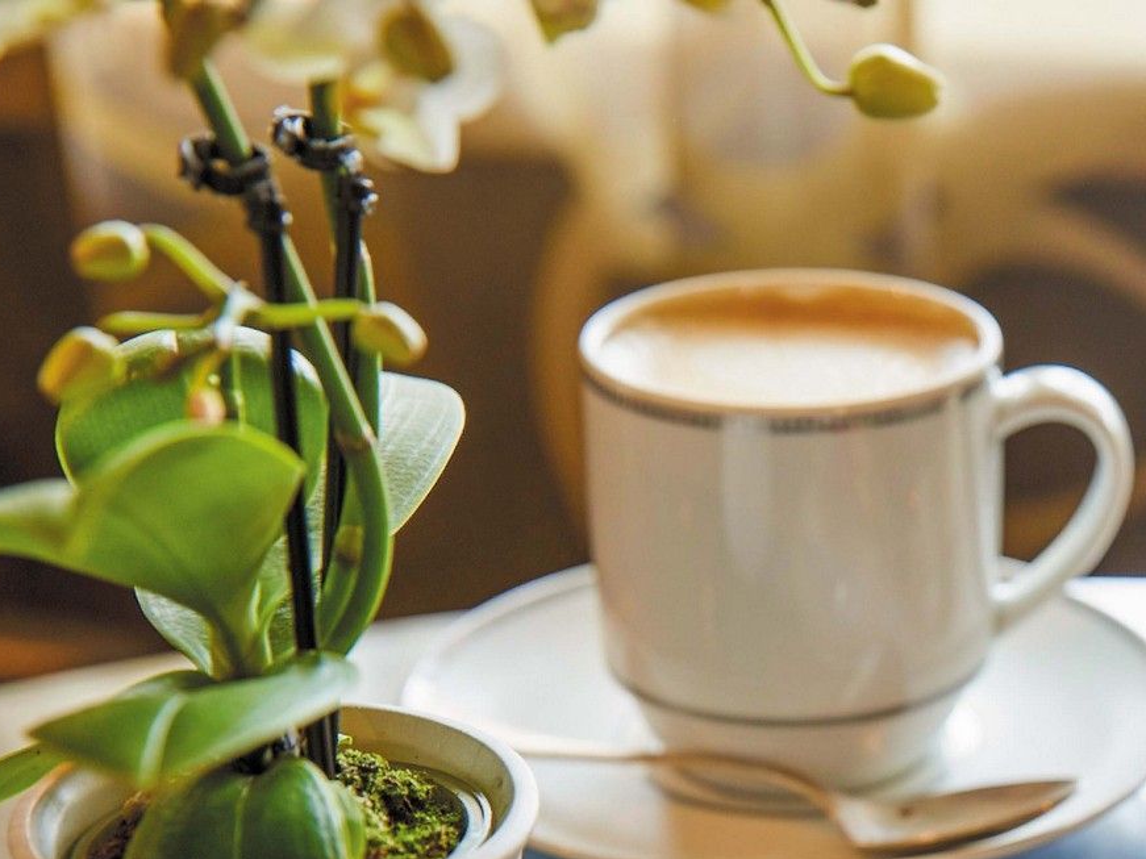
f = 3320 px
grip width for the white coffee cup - 3.9in
